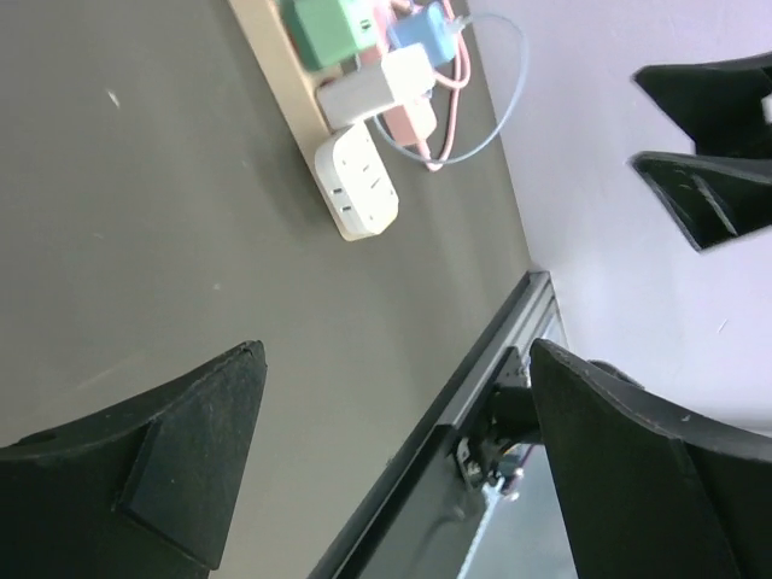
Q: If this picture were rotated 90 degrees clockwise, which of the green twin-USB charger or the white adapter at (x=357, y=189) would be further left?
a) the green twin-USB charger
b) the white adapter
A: b) the white adapter
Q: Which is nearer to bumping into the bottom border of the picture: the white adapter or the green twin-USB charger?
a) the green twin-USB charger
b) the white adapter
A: b) the white adapter
